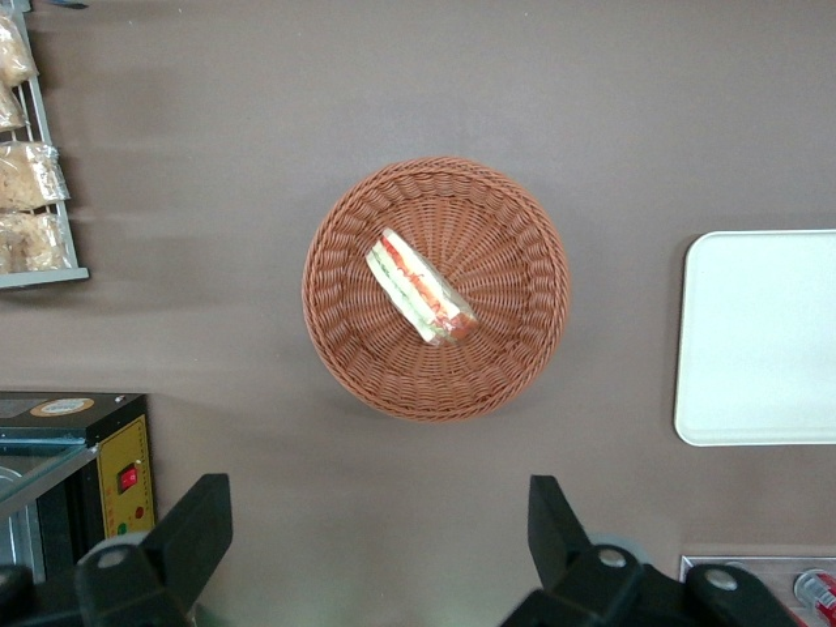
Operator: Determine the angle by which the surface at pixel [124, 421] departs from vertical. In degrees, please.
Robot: ~1°.
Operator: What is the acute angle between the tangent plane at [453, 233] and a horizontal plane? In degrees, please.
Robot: ~3°.
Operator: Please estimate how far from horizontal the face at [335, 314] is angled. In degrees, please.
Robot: ~52°.
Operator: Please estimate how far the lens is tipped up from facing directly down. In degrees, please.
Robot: ~9°.
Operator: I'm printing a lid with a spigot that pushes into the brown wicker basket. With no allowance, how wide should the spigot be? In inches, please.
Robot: ~11 inches.
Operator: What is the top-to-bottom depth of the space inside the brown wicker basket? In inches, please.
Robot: ~2 inches.
